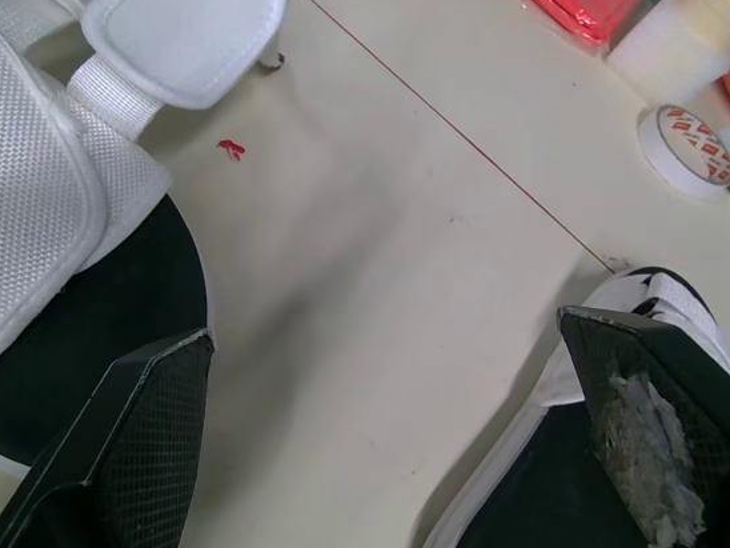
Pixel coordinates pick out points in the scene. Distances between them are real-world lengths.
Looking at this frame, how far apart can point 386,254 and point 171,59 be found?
13.8cm

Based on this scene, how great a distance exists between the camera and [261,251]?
9.21 inches

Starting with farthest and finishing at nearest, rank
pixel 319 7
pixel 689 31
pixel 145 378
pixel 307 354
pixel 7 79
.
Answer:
1. pixel 689 31
2. pixel 319 7
3. pixel 307 354
4. pixel 7 79
5. pixel 145 378

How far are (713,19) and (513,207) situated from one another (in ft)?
0.870

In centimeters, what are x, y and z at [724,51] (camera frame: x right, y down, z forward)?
(29.1, -18.0, 42.8)

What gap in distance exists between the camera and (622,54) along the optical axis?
0.451 m

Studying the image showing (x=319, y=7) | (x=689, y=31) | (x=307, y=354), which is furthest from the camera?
(x=689, y=31)

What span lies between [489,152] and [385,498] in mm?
219

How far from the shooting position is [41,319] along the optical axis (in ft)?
0.451

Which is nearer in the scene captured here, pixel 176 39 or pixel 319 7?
pixel 176 39

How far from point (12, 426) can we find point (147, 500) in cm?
8.2

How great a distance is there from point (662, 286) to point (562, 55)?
0.249m

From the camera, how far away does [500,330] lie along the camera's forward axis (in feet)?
0.891

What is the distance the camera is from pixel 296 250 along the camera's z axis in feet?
0.796

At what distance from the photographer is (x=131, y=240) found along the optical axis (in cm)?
16.0

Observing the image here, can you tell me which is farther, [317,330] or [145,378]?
[317,330]

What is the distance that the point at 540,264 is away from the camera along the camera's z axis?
308 millimetres

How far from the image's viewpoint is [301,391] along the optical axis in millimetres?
216

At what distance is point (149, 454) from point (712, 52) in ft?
1.688

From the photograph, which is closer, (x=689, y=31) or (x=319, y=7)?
(x=319, y=7)

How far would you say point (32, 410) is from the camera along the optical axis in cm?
12.8

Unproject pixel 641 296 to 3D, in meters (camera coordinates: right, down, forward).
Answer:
(0.144, 0.012, 0.271)

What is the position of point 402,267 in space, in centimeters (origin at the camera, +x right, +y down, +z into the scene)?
(1.9, -0.3, 26.3)
